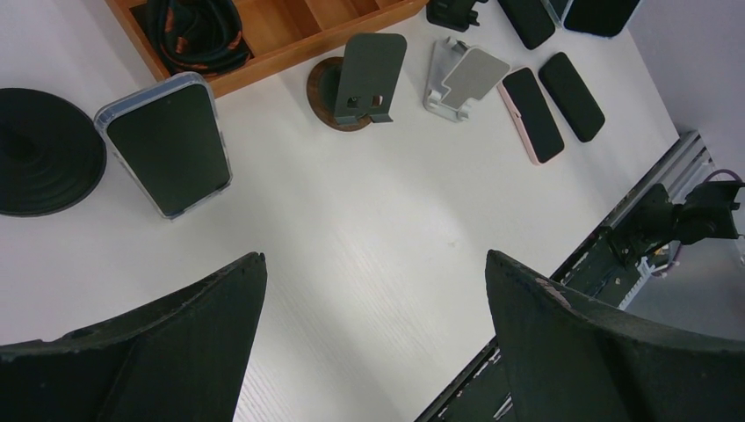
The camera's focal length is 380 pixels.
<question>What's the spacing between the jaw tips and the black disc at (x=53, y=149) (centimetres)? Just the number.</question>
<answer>34.5</answer>
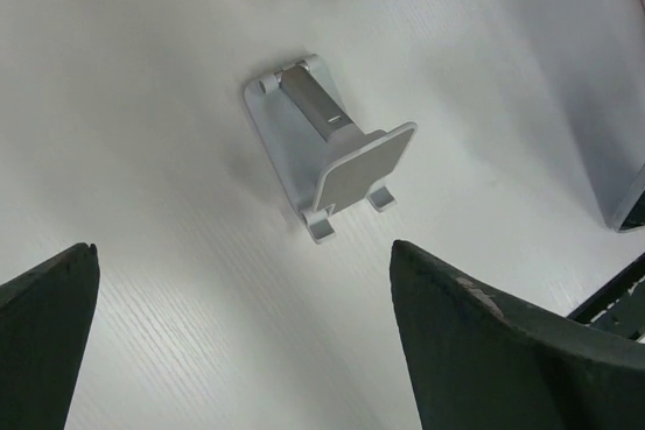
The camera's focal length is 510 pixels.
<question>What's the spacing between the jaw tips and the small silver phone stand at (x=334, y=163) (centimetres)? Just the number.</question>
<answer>14.0</answer>
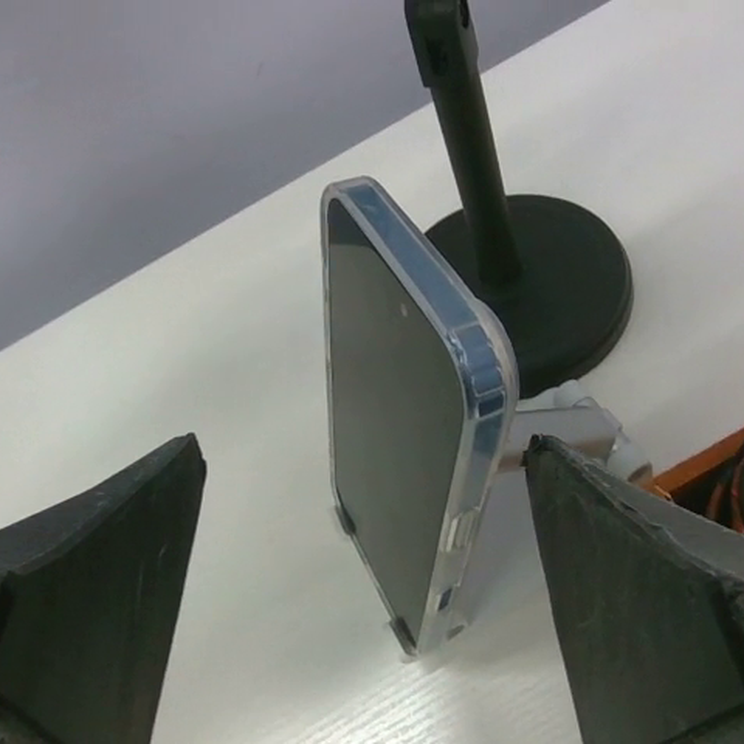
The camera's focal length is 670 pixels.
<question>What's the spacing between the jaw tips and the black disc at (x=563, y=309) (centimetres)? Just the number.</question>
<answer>17.2</answer>
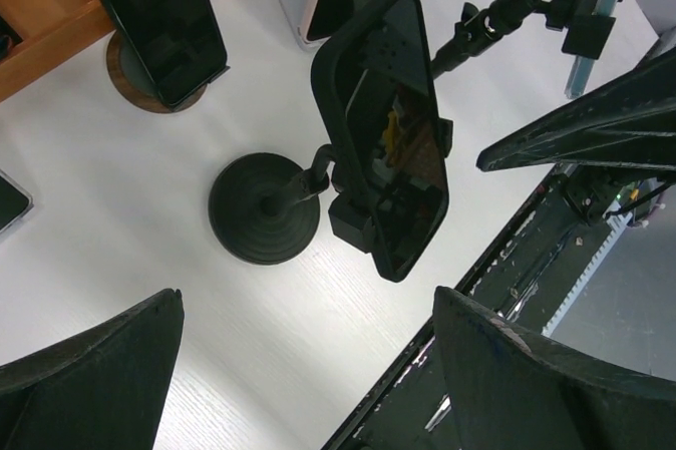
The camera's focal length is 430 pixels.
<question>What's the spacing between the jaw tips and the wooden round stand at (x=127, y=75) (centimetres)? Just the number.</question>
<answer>34.2</answer>
